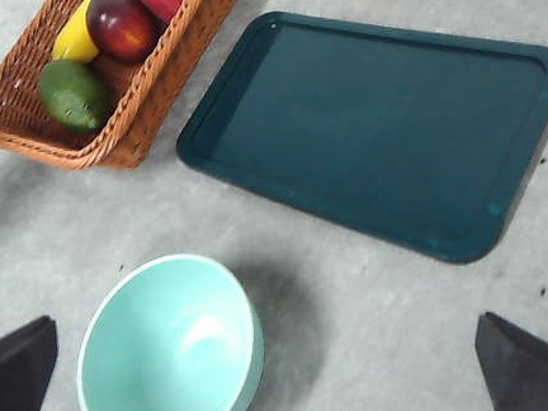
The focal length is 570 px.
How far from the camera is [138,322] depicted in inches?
15.12

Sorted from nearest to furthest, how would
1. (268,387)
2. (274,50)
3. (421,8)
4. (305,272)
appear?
(268,387) < (305,272) < (421,8) < (274,50)

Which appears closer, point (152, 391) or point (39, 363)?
point (39, 363)

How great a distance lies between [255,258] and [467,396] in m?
0.164

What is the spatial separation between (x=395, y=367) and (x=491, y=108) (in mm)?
180

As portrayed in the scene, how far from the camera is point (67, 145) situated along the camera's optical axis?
523 mm

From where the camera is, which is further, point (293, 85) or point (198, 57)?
point (198, 57)

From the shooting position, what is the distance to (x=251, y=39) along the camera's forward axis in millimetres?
502

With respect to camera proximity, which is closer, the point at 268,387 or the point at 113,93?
the point at 268,387

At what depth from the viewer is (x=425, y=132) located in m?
0.392

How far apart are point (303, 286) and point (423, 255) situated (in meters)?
0.080

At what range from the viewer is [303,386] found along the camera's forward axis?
353mm

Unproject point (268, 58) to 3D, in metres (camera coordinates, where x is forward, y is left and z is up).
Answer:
(0.486, 0.005, 0.125)

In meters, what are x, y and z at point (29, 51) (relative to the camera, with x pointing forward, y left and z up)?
(0.549, 0.235, 0.149)

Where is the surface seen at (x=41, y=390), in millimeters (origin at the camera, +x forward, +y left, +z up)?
(115, 47, -37)

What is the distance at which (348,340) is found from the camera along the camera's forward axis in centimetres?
35.3

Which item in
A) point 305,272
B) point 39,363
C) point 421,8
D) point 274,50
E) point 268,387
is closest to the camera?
point 39,363

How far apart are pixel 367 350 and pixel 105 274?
222 mm

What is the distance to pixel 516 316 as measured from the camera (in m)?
0.321

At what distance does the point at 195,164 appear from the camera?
46.2 cm

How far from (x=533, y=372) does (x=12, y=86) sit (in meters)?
0.552

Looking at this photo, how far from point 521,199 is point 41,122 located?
0.441 meters

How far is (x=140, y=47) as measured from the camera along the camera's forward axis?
1.676ft
